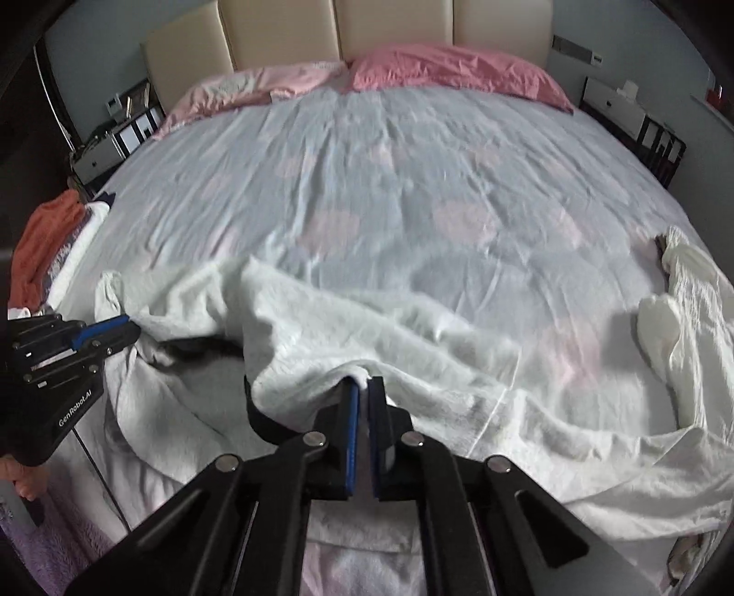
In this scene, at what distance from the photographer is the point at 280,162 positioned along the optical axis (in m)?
0.408

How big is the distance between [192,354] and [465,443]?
8.87 inches

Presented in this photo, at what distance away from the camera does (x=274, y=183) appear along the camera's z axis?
0.373 m

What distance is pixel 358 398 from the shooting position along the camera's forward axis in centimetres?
10.8

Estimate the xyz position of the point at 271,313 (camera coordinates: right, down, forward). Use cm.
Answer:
(-5.8, 0.3, 17.3)

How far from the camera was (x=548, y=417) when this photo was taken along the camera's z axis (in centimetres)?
16.0

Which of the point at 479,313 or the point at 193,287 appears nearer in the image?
the point at 193,287

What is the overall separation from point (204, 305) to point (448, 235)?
241 millimetres

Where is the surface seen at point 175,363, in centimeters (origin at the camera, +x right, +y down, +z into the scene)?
(-17.1, 5.0, 21.1)

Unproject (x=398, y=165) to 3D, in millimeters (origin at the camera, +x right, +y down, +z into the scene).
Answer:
(50, -205, 362)

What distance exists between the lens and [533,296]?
0.741 ft

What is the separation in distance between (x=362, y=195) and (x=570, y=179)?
0.349 m

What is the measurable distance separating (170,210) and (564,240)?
59.2cm

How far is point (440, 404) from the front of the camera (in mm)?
141

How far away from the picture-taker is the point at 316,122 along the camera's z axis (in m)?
0.493

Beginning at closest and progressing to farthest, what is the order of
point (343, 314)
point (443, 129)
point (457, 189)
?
point (343, 314)
point (457, 189)
point (443, 129)

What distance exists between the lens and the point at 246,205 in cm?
35.2

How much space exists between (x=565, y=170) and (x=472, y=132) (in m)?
0.185

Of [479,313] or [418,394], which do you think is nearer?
[418,394]

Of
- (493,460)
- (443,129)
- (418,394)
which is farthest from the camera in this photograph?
(443,129)

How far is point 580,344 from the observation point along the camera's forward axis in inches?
7.64

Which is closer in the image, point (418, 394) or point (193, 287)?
point (418, 394)

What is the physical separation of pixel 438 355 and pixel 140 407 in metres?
0.244
